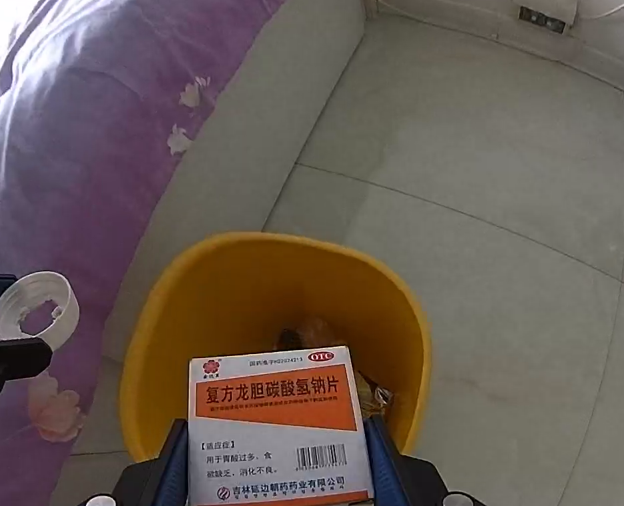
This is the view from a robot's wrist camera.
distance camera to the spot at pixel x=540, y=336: 23.0 in
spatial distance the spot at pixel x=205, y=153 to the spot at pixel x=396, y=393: 14.4 in
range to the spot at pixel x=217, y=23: 14.6 in
